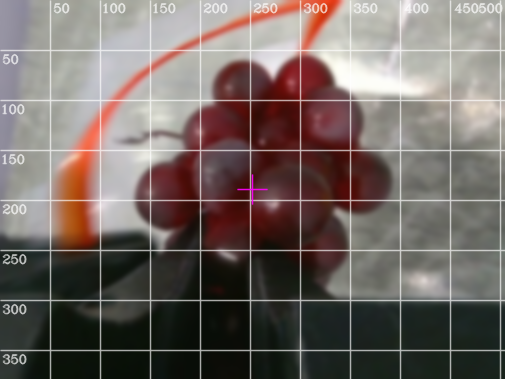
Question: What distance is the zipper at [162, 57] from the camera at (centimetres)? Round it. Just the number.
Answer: 40

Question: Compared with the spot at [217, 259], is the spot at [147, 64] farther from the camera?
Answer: Yes.

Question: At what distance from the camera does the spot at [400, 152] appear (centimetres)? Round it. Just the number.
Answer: 28

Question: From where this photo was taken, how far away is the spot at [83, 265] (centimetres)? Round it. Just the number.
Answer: 14

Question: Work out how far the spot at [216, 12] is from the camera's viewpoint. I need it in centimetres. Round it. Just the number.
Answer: 36

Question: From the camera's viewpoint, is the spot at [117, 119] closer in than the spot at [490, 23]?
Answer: No.

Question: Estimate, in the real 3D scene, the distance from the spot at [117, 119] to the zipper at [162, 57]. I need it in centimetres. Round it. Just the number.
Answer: 9

